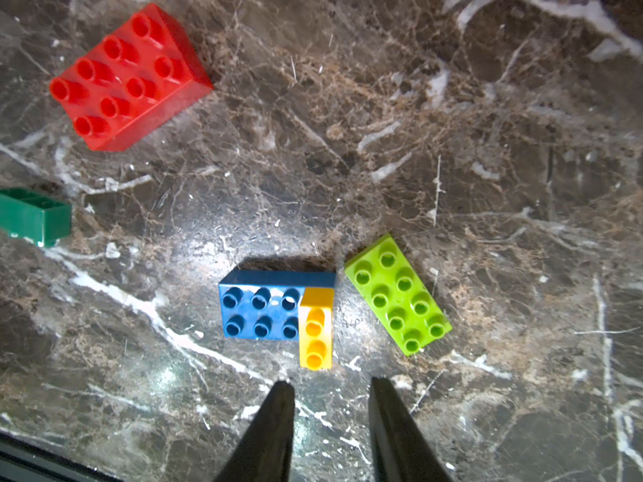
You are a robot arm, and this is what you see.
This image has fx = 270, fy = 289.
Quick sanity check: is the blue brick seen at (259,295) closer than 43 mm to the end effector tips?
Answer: No.
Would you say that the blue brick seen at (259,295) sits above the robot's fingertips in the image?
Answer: Yes.
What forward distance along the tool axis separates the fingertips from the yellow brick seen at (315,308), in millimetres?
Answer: 36 mm more.
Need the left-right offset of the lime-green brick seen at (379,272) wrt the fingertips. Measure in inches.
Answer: It comes to 1.0 in right.
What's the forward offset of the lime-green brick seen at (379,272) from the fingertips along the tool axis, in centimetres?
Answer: 6.4 cm in the pointing direction.
